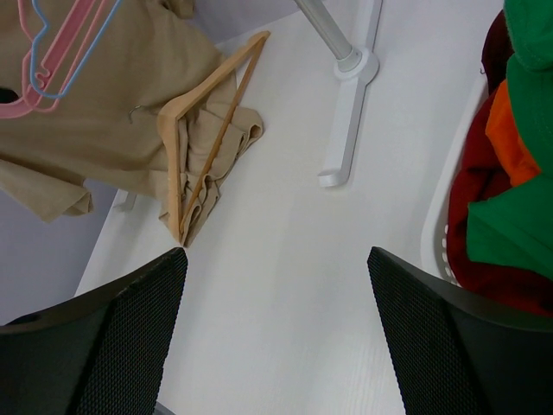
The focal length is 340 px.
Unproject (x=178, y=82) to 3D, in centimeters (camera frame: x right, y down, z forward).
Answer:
(-19.7, -24.9, 65.2)

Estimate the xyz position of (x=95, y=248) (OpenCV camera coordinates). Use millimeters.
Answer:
(-414, 84, 754)

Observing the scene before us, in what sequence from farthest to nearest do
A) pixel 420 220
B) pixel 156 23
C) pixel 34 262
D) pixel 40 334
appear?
pixel 34 262
pixel 156 23
pixel 420 220
pixel 40 334

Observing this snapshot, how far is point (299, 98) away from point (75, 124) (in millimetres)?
378

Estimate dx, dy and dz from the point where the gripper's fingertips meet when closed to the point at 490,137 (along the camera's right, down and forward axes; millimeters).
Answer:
(150, -72, 87)

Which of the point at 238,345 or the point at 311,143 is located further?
the point at 311,143

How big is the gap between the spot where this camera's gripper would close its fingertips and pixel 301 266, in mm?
276

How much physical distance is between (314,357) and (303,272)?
97 mm

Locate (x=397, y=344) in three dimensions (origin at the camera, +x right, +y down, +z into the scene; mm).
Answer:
(41, 46, 116)

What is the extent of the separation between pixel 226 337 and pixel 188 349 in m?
0.074

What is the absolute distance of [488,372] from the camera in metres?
0.066

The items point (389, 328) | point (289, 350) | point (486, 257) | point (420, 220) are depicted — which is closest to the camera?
point (389, 328)

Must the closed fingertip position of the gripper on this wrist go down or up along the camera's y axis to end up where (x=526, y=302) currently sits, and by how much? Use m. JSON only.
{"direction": "down", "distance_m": 0.042}

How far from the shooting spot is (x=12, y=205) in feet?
2.222

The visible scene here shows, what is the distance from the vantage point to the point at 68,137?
0.565 metres

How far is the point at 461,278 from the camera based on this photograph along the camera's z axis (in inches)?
10.28

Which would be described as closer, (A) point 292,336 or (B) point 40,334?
(B) point 40,334

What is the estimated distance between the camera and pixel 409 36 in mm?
452

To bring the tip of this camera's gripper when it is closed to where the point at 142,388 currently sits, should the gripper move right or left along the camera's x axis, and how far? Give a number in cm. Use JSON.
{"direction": "left", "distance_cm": 4.1}

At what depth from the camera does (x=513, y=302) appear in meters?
0.234

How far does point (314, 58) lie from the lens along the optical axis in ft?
1.810

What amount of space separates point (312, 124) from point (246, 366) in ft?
1.113

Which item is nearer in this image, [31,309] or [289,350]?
[289,350]

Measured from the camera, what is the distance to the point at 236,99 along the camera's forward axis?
629mm

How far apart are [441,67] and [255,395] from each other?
0.449 metres

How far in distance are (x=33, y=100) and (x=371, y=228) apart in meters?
0.400

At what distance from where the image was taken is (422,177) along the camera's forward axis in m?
0.369
